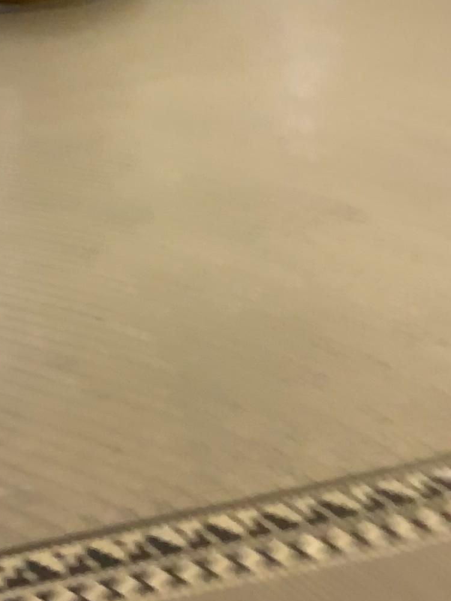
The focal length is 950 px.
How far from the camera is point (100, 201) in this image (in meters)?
3.67

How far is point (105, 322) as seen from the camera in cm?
280

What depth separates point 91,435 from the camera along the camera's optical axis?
2.30 metres

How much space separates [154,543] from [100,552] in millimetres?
111

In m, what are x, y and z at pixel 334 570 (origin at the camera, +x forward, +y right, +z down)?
(1.85, 0.21, 0.51)

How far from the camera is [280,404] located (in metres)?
2.37

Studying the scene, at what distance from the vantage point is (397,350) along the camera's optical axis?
2.56 meters

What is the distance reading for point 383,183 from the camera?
363 cm

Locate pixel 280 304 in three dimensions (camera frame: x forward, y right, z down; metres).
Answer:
(2.82, 0.16, 0.01)

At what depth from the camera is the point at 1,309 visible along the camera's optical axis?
2.92 metres

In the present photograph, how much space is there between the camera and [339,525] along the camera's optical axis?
1949mm

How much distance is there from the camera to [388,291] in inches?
112

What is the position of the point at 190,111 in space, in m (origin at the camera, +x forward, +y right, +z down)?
(4.68, -0.17, -0.94)
